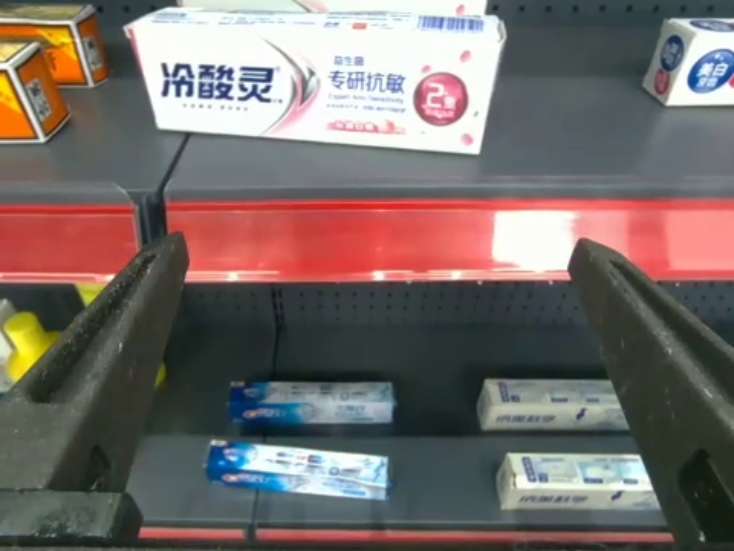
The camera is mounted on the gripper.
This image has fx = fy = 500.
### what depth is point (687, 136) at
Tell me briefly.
About 302 mm from the camera.

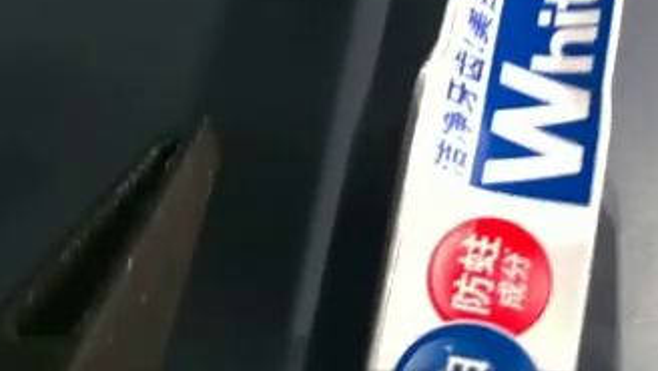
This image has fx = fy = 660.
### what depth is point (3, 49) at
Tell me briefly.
About 183 mm from the camera.

